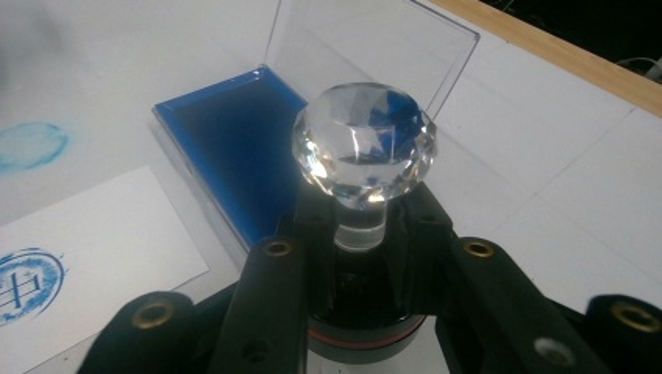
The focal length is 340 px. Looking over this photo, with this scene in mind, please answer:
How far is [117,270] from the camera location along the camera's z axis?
16.5cm

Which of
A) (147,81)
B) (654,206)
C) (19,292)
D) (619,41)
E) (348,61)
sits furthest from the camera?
(619,41)

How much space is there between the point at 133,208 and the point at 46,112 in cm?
11.7

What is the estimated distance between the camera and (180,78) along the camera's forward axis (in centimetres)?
26.5

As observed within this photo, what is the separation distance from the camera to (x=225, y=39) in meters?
0.304

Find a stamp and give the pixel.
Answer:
[363, 148]

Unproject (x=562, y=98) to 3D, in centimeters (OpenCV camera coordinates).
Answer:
(18.9, -7.2, 27.4)

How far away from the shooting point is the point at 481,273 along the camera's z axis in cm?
6.5

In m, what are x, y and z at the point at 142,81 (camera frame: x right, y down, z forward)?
(-0.145, -0.081, 0.261)

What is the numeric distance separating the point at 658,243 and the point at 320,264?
22.0 cm

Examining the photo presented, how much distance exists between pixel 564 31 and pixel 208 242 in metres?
1.787

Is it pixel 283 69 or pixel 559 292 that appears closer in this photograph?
pixel 559 292

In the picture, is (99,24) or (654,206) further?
(99,24)

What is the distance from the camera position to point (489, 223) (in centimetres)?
19.4

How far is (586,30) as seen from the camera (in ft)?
4.454

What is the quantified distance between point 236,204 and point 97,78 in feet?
0.594

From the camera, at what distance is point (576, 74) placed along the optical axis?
32.7cm

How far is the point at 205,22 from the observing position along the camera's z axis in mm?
321
